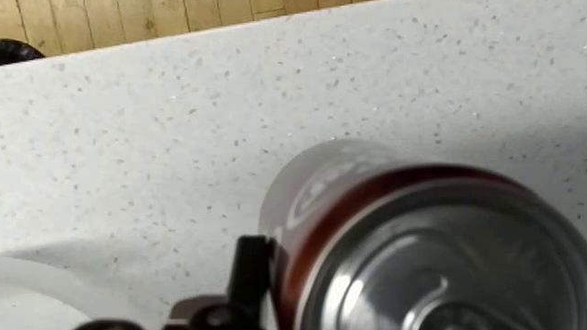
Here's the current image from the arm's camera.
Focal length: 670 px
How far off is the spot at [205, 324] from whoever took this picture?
Maybe 12.0 centimetres.

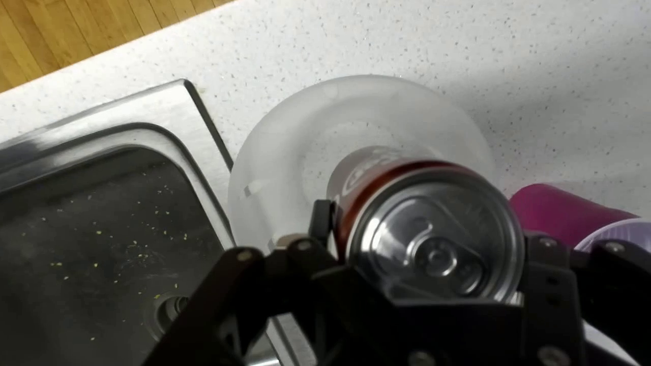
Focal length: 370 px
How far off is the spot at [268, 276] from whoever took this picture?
Maybe 11.5 centimetres.

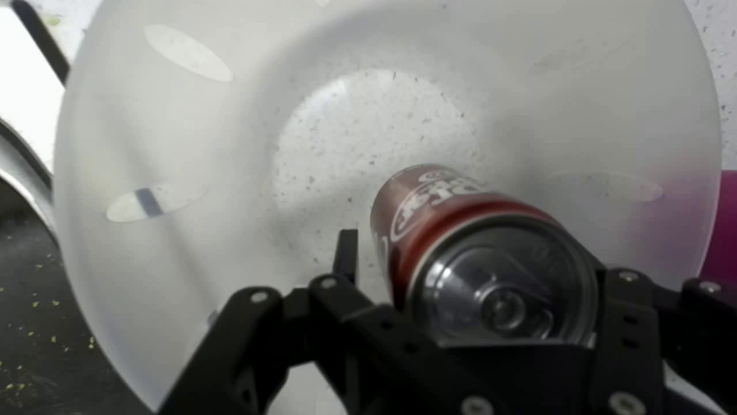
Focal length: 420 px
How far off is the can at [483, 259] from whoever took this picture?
Maybe 13.0 centimetres.

